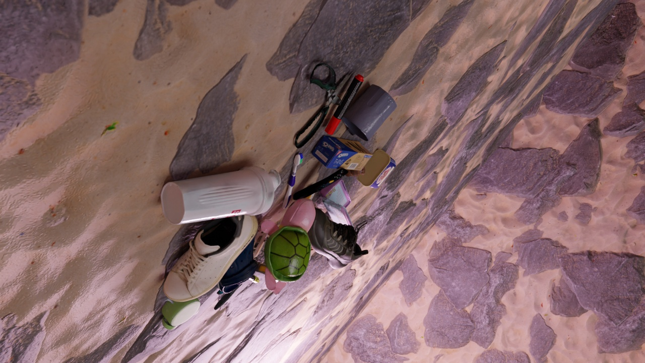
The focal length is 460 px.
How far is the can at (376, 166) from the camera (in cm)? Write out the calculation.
Edges: (388, 154), (363, 185)
Physical size parallel to the image plane ~ 12.1 cm
Size in the image = sqrt((388 - 363)**2 + (185 - 154)**2) = 40 px
Distance = focal length * physical size / size in the image = 460 * 12.1 / 40 = 139.2 cm
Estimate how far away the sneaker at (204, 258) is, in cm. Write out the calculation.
Edges: (245, 214), (175, 301)
Physical size parallel to the image plane ~ 22.3 cm
Size in the image = sqrt((245 - 175)**2 + (301 - 214)**2) = 112 px
Distance = focal length * physical size / size in the image = 460 * 22.3 / 112 = 91.6 cm
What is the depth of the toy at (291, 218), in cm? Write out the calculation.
Edges: (308, 198), (268, 290)
Physical size parallel to the image plane ~ 24.1 cm
Size in the image = sqrt((308 - 268)**2 + (290 - 198)**2) = 100 px
Distance = focal length * physical size / size in the image = 460 * 24.1 / 100 = 110.9 cm
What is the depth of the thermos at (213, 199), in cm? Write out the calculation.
Edges: (160, 197), (280, 183)
Physical size parallel to the image plane ~ 22.1 cm
Size in the image = sqrt((280 - 160)**2 + (197 - 183)**2) = 121 px
Distance = focal length * physical size / size in the image = 460 * 22.1 / 121 = 84.0 cm
